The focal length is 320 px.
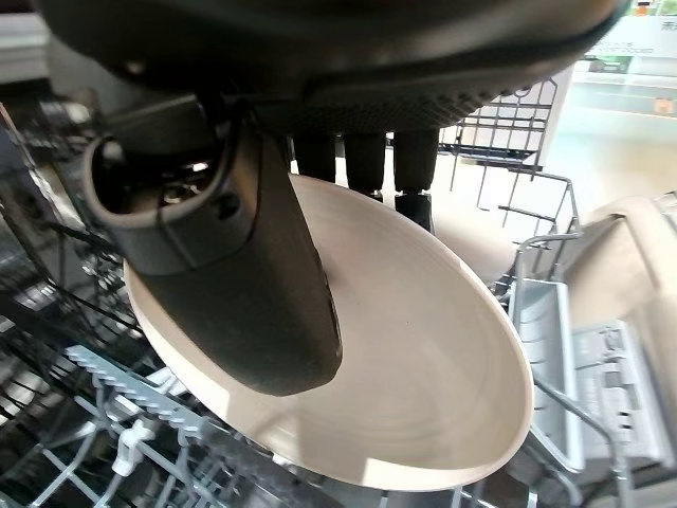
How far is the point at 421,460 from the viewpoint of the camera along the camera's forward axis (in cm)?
16.0

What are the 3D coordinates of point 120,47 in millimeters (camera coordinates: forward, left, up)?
(38, 26, 26)

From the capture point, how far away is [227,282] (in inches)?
2.24

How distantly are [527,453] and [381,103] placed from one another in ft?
0.733

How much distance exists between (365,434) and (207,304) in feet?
0.509

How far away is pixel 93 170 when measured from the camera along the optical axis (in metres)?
0.049

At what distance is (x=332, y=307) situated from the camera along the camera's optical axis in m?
0.089

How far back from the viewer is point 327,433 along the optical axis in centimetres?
19.0

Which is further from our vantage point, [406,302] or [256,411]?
[256,411]

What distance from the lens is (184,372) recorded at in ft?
0.635

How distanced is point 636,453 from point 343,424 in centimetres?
17.5

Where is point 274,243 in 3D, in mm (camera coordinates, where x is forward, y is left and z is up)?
(58, 11, 4)

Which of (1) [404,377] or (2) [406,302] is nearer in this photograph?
(2) [406,302]

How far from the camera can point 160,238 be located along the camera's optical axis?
49mm

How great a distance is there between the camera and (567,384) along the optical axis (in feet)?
0.748

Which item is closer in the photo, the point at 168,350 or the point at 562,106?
the point at 168,350

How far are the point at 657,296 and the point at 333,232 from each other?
1.083ft
